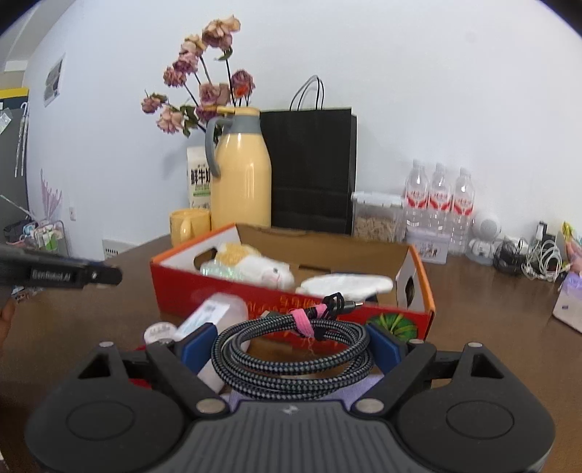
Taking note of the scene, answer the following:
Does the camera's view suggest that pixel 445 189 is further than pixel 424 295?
Yes

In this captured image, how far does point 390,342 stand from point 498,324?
350 mm

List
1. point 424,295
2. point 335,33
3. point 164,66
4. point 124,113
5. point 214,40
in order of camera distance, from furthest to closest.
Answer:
point 124,113 > point 164,66 > point 335,33 > point 214,40 > point 424,295

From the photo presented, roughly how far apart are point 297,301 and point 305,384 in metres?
0.16

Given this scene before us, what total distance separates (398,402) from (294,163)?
64.4 cm

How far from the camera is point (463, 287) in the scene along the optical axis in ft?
1.44

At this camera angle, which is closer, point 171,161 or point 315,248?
point 315,248

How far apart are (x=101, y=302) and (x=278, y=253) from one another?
0.33 metres

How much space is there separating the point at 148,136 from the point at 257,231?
2.587 ft

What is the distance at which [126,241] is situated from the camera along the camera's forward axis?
1130 millimetres

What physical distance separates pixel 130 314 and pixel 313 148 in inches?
20.64

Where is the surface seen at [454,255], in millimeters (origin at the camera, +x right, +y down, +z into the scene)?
(426, -20, 618)

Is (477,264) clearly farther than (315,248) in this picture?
Yes

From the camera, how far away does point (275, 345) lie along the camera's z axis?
0.941 ft

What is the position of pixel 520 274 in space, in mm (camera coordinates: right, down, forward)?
(580, 29, 502)

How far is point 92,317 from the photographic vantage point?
0.31 meters

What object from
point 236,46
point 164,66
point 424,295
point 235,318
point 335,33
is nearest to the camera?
point 235,318

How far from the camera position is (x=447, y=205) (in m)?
0.58

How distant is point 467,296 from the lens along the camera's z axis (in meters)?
0.41

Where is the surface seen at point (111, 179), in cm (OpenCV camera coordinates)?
(-86.7, -40.1, 105.4)

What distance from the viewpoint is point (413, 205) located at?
0.61 meters

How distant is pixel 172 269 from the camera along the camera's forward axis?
30.0 cm

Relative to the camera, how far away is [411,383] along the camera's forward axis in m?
0.07
